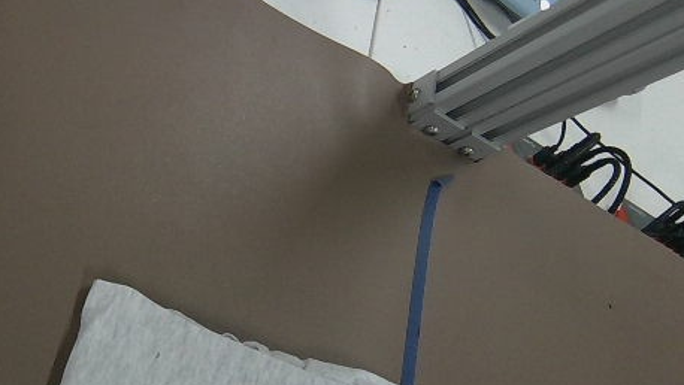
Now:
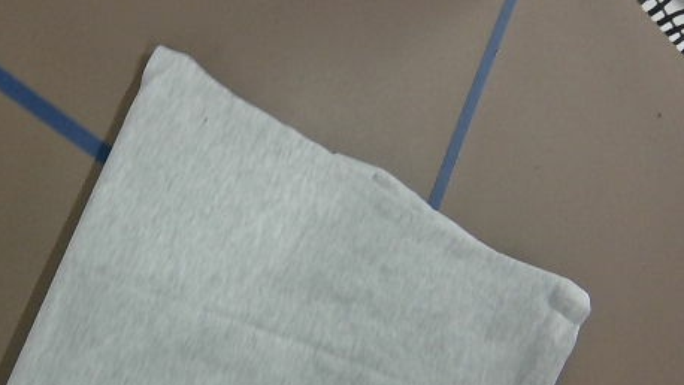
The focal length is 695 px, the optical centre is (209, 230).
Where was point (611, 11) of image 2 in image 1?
[534, 210]
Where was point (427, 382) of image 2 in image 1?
out of view
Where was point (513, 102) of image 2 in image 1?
out of view
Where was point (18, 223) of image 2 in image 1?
out of view
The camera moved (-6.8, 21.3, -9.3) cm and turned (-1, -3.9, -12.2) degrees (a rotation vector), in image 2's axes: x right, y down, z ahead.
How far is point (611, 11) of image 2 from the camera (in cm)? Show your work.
In image 1: (534, 210)
Lens distortion: small
Without the rotation = (534, 210) rotated by (1, 3.9, 12.2) degrees = (591, 274)
Disparity in y = 274 - 11 = 263 px
Pixels from centre = 274 - 230 = 44 px
Depth = (focal length * move down - pixels from centre * move ahead) / disparity = (695 * 21.3 - 44 * (-9.3)) / 263 = (14803.5 - (-409.2)) / 263 = 15212.7 / 263 = 57.8 cm
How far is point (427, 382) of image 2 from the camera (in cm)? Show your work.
In image 1: out of view, so can't triangulate
Depth by eye ≈ 42.3 cm
